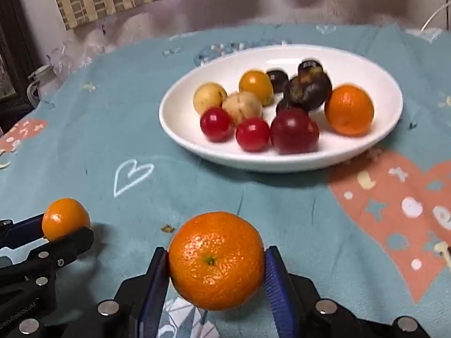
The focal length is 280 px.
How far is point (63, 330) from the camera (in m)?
0.066
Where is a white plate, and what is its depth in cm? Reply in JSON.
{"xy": [345, 68], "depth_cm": 30.5}
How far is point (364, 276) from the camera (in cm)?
14.7
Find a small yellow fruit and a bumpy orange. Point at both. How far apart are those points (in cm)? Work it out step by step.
Small yellow fruit: pixel (211, 94), depth ≈ 28.2 cm
Bumpy orange: pixel (216, 253), depth ≈ 11.0 cm
Offset across the image ≈ 12.0 cm
Depth offset = 28.2 − 11.0 = 17.2 cm
Straight-line distance = √(offset across the image² + depth offset²) = √(12.0² + 17.2²) = 21.0 cm
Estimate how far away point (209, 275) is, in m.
0.107
